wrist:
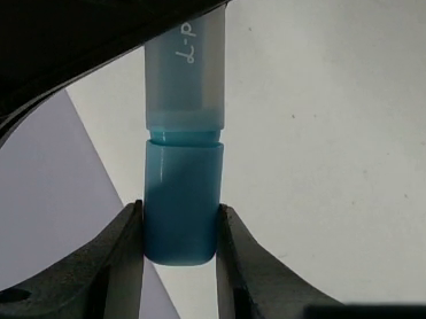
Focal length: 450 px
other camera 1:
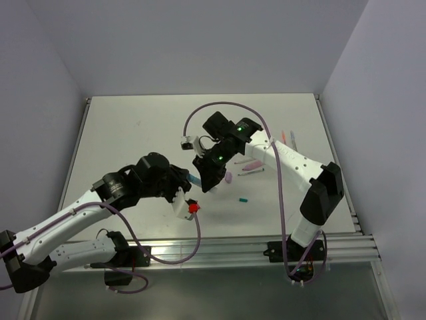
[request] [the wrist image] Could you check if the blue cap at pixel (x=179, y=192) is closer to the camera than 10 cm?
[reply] Nope.
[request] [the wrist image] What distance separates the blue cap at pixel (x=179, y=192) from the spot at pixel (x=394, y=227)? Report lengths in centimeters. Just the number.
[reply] 27.6
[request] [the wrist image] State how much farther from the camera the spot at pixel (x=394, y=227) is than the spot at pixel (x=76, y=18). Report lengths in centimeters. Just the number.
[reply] 24.6
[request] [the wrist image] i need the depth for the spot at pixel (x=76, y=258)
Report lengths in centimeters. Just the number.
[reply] 9.6
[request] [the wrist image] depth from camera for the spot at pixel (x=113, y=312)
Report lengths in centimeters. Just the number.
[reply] 8.9
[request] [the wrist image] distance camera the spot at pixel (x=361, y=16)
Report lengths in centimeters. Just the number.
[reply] 31.0
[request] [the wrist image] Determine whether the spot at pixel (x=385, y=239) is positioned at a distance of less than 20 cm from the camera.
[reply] Nope.
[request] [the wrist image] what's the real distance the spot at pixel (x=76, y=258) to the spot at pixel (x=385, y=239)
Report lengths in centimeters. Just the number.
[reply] 32.3
